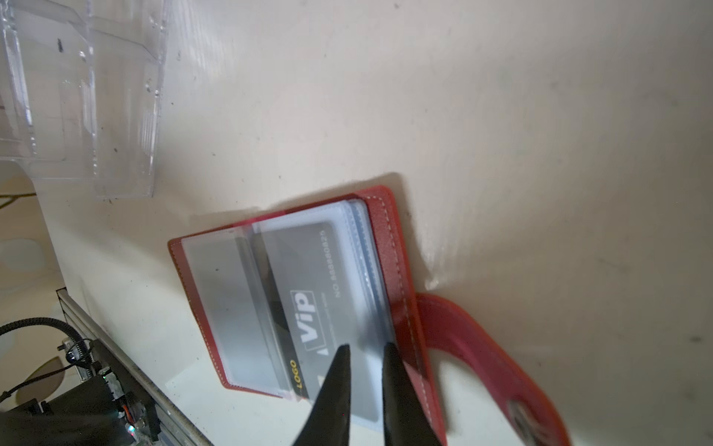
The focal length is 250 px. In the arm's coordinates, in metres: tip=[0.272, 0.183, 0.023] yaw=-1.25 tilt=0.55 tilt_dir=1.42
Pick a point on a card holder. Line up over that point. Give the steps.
Card holder: pixel (432, 324)
Where the gripper would land: (372, 348)
Offset right in the picture: about 0.022 m
Offset up in the picture: about 0.014 m
Picture right, in the arm's axes = (cos(yaw), sin(yaw)) = (cos(-1.25), sin(-1.25)) = (0.315, -0.949)
Picture up, in the arm's axes = (-sin(yaw), cos(yaw)) = (0.949, 0.315)
Move = offset right * picture right + offset up * picture up = 0.022 * (0.315, -0.949) + 0.014 * (0.949, 0.315) = (0.020, -0.016) m
Goal = tip + move = (0.272, 0.183) + (0.020, -0.016) = (0.292, 0.167) m
Distance to move = sqrt(0.020^2 + (-0.016)^2) = 0.026 m
Lined up to begin with (within 0.02 m)? 0.026 >= 0.02, so no
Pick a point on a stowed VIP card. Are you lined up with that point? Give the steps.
Stowed VIP card: pixel (298, 256)
Where the gripper would land: (372, 348)
Offset right in the picture: about -0.035 m
Offset up in the picture: about 0.032 m
Picture right, in the arm's axes = (cos(yaw), sin(yaw)) = (cos(-1.25), sin(-1.25)) = (0.315, -0.949)
Picture up, in the arm's axes = (-sin(yaw), cos(yaw)) = (0.949, 0.315)
Move = offset right * picture right + offset up * picture up = -0.035 * (0.315, -0.949) + 0.032 * (0.949, 0.315) = (0.019, 0.043) m
Goal = tip + move = (0.272, 0.183) + (0.019, 0.043) = (0.291, 0.226) m
Distance to move = sqrt(0.019^2 + 0.043^2) = 0.047 m
Lined up (within 0.02 m)? 0.047 >= 0.02, so no
